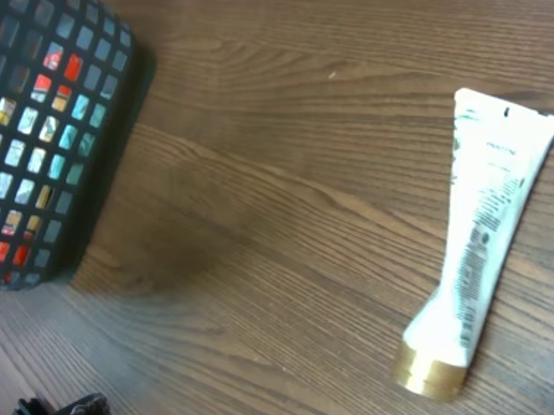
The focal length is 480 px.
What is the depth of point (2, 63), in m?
0.452
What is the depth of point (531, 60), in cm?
36.0
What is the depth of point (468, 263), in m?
0.305
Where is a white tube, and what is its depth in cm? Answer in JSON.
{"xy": [503, 134], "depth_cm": 31.4}
